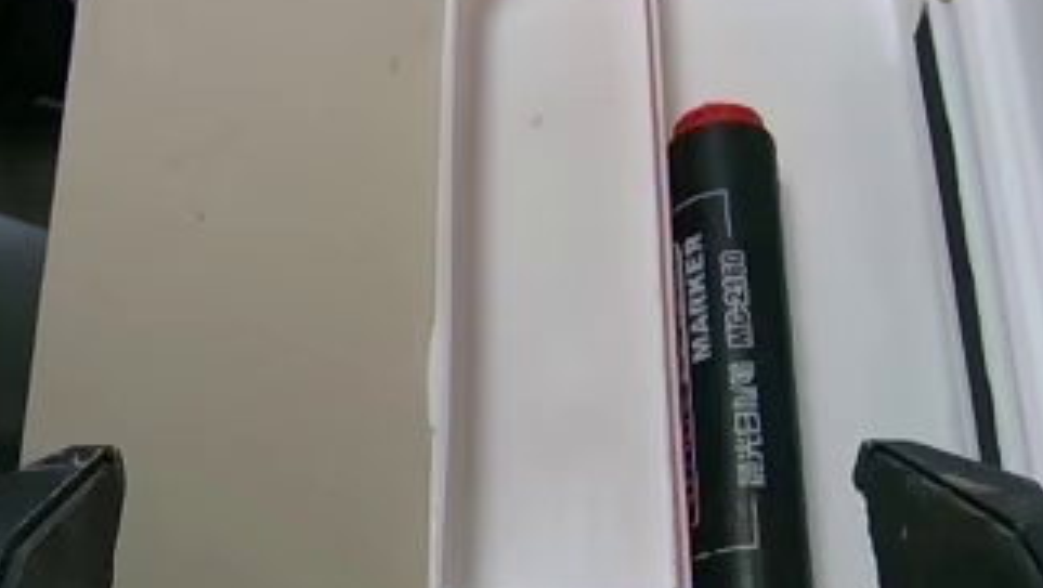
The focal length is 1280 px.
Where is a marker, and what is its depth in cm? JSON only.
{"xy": [748, 534], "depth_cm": 18.9}
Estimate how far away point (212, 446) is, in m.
0.226
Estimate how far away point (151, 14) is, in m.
0.267
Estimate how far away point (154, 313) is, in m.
0.239
